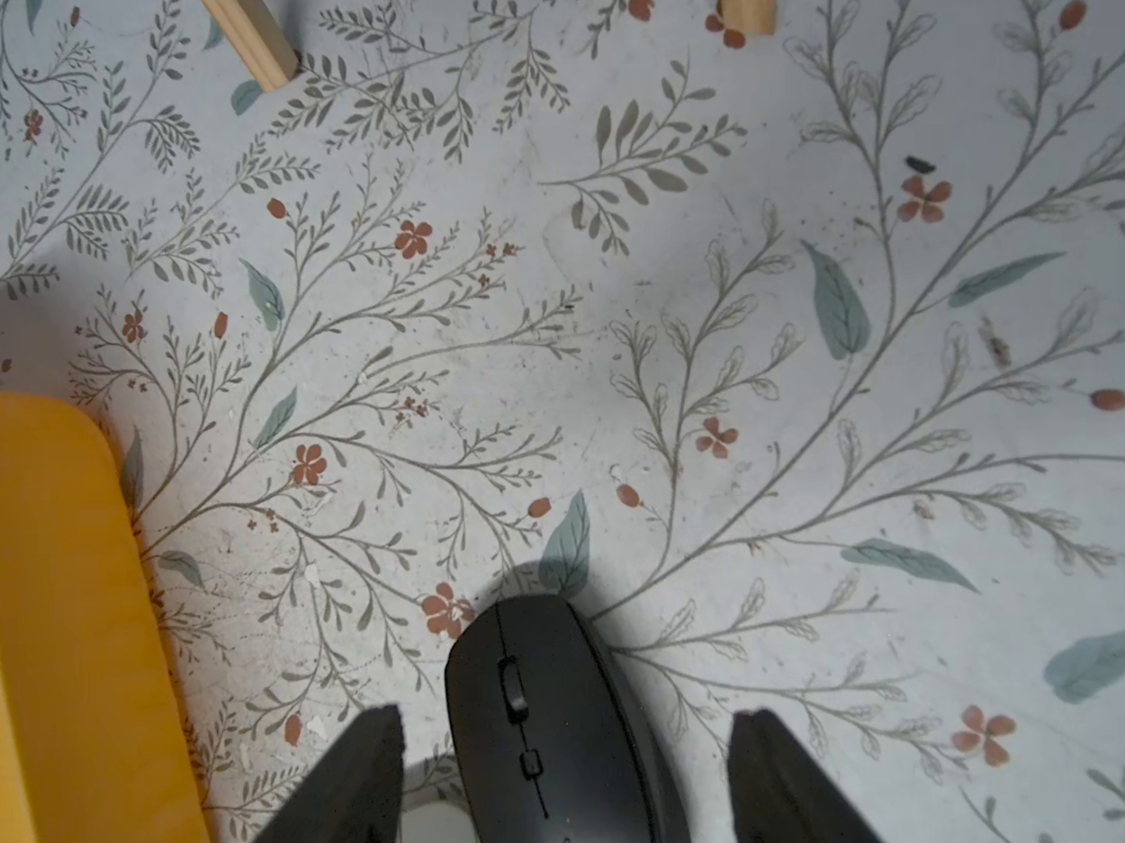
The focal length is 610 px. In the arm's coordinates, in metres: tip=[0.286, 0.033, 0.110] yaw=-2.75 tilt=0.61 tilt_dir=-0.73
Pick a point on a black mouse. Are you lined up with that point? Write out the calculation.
Black mouse: at (564, 772)
Spot straight below the gripper: (671, 586)
Error right in the image ≈ -0.028 m
Error up in the image ≈ -0.047 m
Image right, in the arm's axes = (cos(yaw), sin(yaw)) = (cos(-2.75), sin(-2.75)) = (-0.924, -0.382)
Image up, in the arm's axes = (-sin(yaw), cos(yaw)) = (0.382, -0.924)
Move = error right × image right + error up × image up = -0.028 × (-0.924, -0.382) + (-0.047) × (0.382, -0.924) = (0.008, 0.054) m
Goal = tip + move = (0.286, 0.033) + (0.008, 0.054) = (0.294, 0.087) m
Distance to move = √(0.008² + 0.054²) = 0.055 m
Lined up (within 0.02 m)? 0.055 ≥ 0.02, so no
